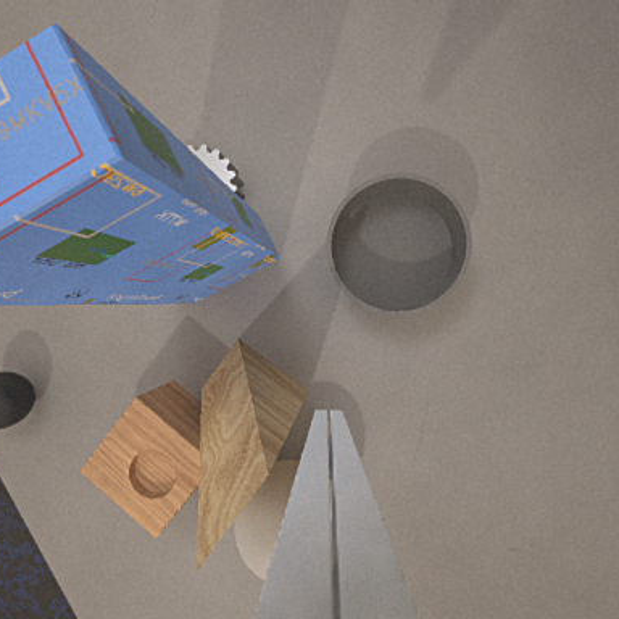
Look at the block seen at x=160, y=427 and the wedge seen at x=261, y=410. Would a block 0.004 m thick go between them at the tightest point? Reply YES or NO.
YES
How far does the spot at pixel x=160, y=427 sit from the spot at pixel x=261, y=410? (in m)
0.080 m
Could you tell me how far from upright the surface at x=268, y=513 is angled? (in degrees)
54 degrees
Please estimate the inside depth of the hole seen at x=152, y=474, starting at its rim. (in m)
0.007 m
